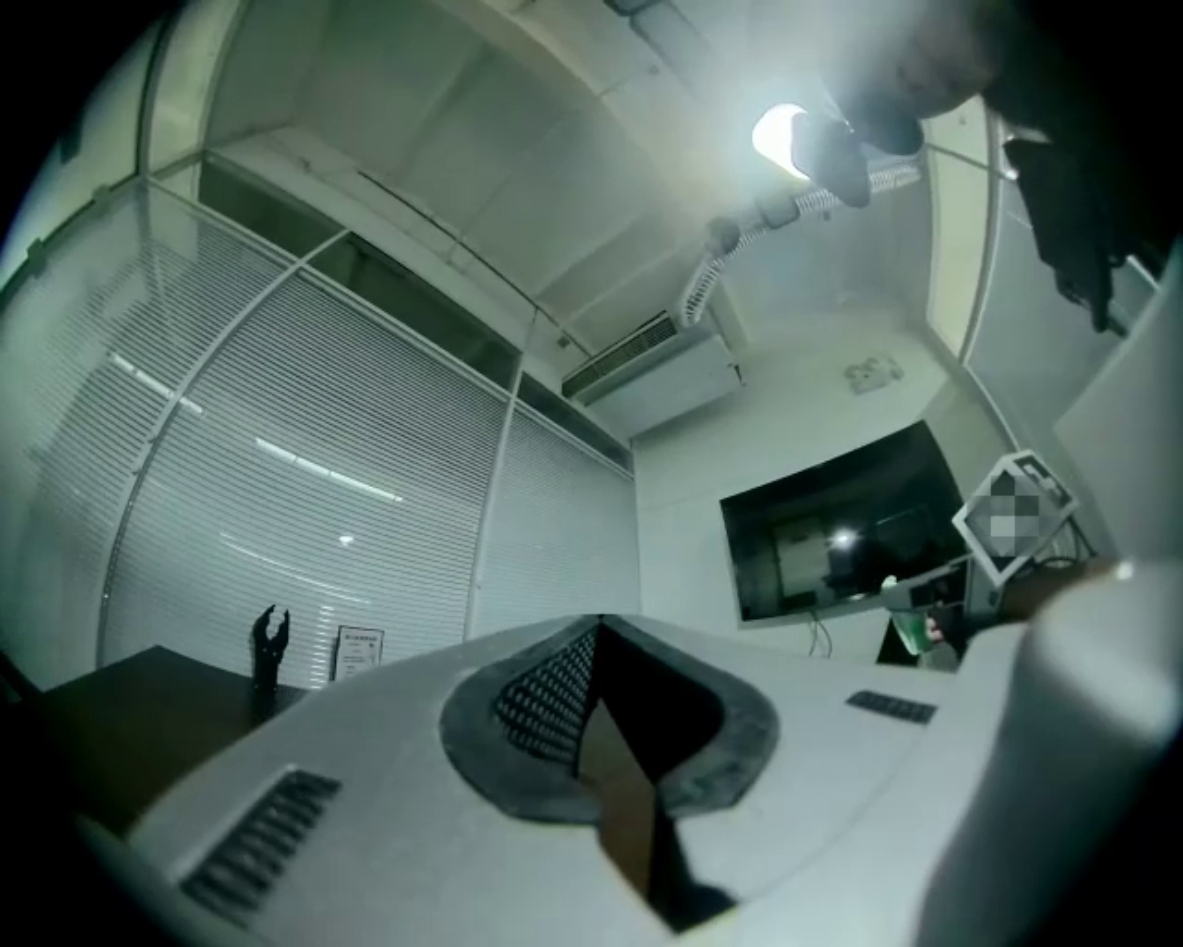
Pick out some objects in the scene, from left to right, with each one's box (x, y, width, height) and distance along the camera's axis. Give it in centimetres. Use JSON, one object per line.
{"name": "white window blind", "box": [473, 403, 167, 233], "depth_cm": 156.3}
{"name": "white air conditioner", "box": [562, 313, 181, 124], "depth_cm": 181.5}

